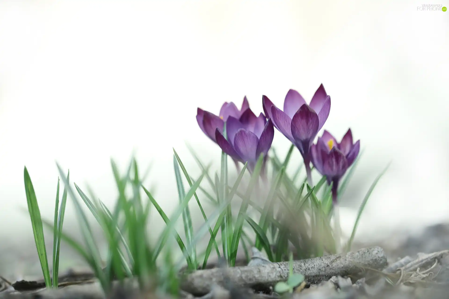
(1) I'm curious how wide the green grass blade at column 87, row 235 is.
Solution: 5 mm
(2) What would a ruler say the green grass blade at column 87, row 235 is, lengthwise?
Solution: 75 mm
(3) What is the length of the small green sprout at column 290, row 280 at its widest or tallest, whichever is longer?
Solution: 22 mm
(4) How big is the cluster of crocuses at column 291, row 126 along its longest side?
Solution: 110 mm
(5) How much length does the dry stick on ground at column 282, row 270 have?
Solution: 120 mm
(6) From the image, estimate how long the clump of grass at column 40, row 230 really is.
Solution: 73 mm
